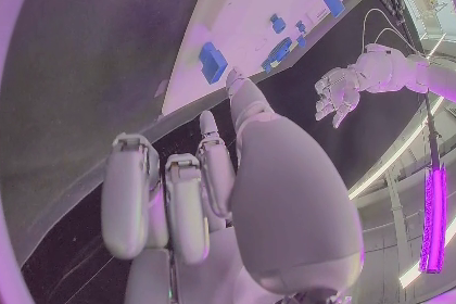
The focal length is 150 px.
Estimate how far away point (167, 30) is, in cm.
8.3
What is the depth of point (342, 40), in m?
0.66
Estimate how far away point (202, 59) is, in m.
0.12
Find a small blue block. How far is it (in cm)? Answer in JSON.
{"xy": [212, 55], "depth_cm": 11.6}
